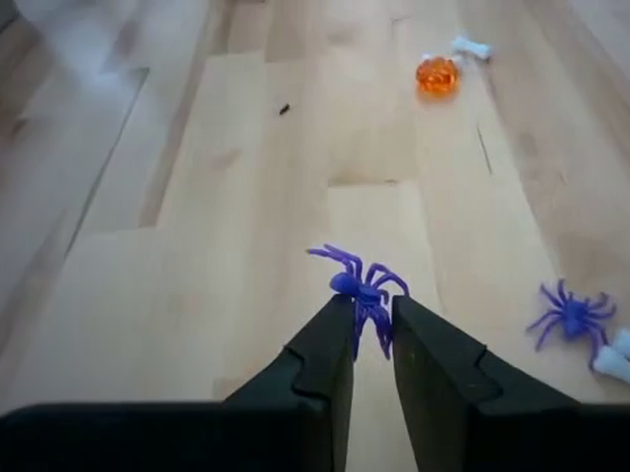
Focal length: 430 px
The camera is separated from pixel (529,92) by 23 centimeters.
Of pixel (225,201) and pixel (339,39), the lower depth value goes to pixel (225,201).
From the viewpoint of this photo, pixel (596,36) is 25 centimeters away.
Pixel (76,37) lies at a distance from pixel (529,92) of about 36 centimeters.
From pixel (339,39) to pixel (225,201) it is 15 centimeters.
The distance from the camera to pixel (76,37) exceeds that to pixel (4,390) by 20 centimeters.
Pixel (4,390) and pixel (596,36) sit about 35 centimeters from each other.
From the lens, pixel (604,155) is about 19 centimeters away.
